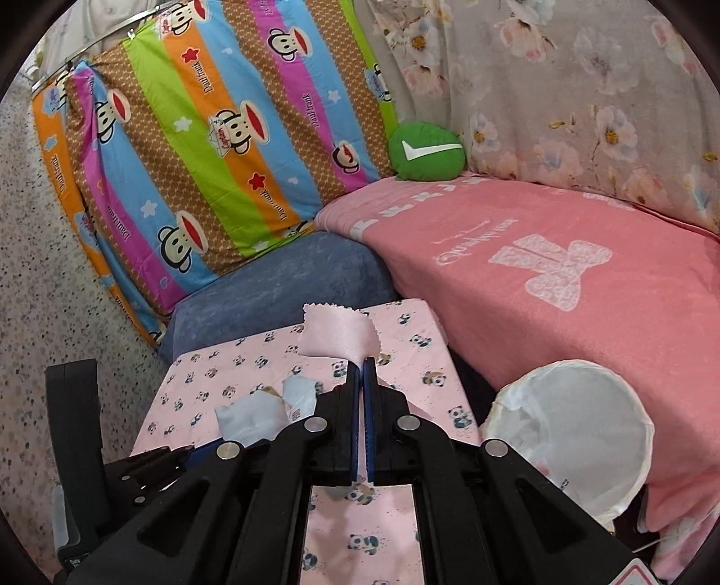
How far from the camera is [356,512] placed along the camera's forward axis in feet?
0.843

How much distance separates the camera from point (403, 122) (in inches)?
43.96

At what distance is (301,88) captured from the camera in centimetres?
80.9

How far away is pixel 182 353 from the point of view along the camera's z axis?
65.5 centimetres

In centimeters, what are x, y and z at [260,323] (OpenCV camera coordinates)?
(-27.4, 5.6, 72.1)

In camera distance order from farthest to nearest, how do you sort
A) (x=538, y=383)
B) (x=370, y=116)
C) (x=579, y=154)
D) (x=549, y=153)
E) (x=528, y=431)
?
(x=370, y=116) > (x=549, y=153) > (x=579, y=154) > (x=528, y=431) > (x=538, y=383)

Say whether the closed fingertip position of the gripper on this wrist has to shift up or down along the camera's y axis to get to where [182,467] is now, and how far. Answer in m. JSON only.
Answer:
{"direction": "down", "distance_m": 0.082}

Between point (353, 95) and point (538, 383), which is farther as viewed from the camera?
point (353, 95)

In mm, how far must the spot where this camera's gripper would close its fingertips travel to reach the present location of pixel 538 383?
323

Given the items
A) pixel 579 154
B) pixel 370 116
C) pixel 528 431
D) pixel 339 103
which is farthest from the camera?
pixel 370 116

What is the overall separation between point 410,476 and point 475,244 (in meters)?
0.601

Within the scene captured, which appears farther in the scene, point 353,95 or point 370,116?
point 370,116

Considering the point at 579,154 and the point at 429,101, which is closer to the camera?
the point at 579,154

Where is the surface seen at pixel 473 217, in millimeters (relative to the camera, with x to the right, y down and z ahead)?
(309, -237, 707)

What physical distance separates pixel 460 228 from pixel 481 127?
0.590m

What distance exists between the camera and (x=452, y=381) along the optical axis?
38.0 centimetres

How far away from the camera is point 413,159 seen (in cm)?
110.2

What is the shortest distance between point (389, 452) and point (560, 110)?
1028 mm

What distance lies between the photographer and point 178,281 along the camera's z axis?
0.878 metres

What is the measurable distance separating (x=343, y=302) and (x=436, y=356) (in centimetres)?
45.9

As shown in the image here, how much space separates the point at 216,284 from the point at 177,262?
0.179 metres

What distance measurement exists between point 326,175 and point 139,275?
0.821 meters

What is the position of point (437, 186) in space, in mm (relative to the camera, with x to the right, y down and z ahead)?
(293, -448, 985)

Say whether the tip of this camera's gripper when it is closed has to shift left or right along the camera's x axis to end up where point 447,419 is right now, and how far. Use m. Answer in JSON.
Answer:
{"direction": "right", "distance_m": 0.111}

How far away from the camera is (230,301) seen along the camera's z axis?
804 mm

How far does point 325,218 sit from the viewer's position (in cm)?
107.2

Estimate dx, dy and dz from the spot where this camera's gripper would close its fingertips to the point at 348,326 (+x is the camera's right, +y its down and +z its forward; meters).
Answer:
(-0.007, -0.025, 0.003)
